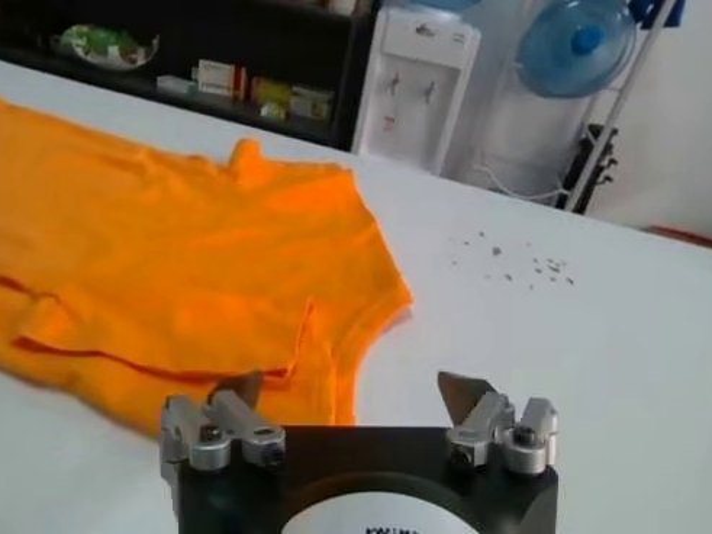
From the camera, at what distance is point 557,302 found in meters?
0.418

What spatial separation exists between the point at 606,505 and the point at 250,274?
0.267 meters

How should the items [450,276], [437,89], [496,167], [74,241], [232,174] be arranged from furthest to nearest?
[496,167] > [437,89] > [232,174] > [450,276] > [74,241]

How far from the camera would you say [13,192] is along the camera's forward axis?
38.6cm

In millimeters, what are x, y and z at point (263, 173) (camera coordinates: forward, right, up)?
(492, -98, 98)

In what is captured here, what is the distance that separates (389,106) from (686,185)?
1.186 meters

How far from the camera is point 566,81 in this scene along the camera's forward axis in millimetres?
1328

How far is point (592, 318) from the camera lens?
407 mm

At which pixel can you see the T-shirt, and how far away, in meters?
(122, 234), 0.369 meters

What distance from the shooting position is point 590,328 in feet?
1.294

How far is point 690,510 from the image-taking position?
268 millimetres

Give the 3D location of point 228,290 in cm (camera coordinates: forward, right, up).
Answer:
(33.8, -9.3, -1.7)

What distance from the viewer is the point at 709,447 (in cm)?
31.2

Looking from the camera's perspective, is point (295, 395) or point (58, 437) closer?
point (58, 437)

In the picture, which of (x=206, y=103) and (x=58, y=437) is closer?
(x=58, y=437)

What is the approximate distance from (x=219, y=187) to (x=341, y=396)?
0.268m

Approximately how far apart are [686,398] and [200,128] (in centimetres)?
55.8

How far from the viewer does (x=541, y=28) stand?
134.6 centimetres
